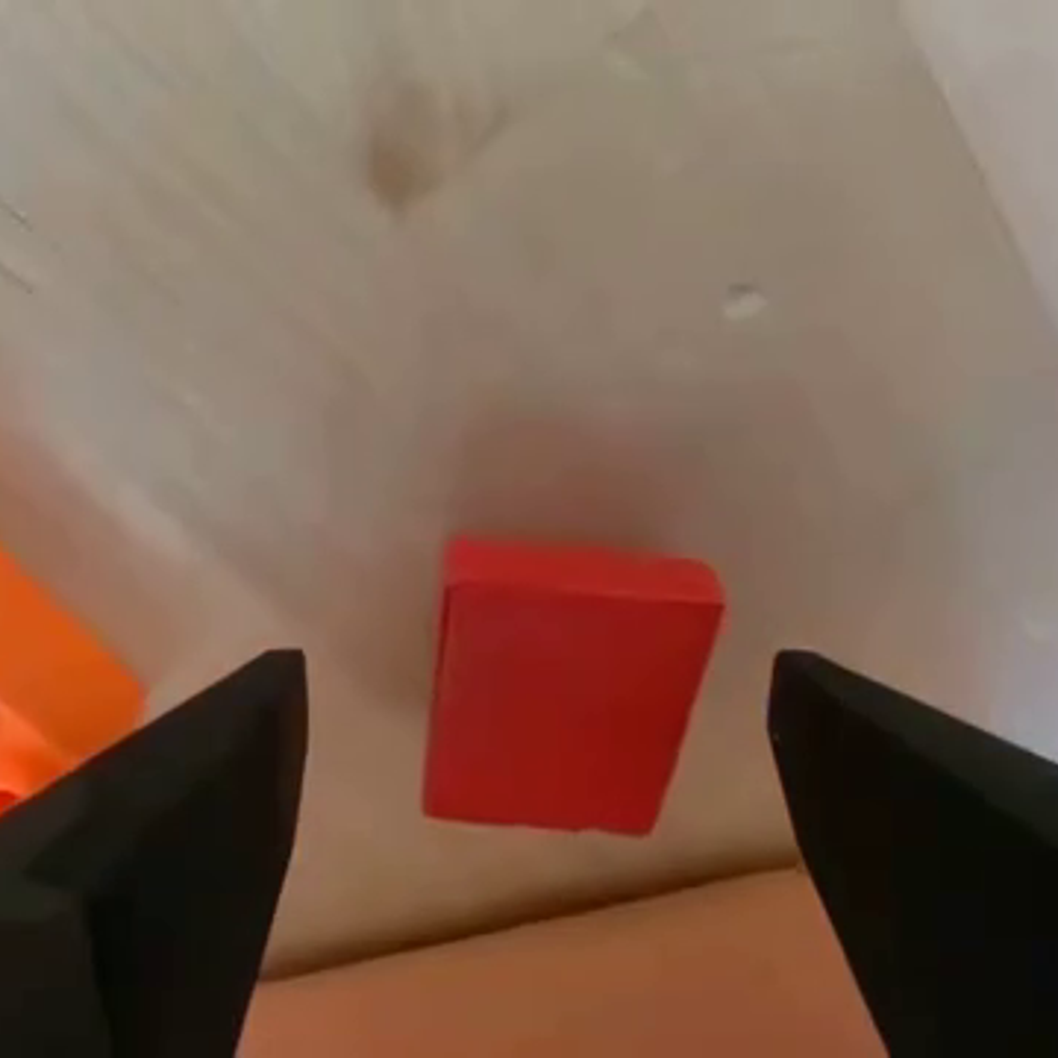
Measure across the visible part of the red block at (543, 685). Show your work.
Real span ≈ 3.0 cm
Endpoints: (438, 675), (693, 701)
Apparent span = √((693 − 438)² + (701 − 675)²) = 256 px
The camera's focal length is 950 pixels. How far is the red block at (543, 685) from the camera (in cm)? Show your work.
Depth = focal length × real span / apparent span = 950 × 3.0 / 256 = 11.1 cm
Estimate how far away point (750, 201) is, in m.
0.095
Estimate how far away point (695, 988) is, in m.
0.134
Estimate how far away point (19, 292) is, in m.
0.103
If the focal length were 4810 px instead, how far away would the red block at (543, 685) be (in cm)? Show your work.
Depth = focal length × real span / apparent span = 4810 × 3.0 / 256 = 56.4 cm
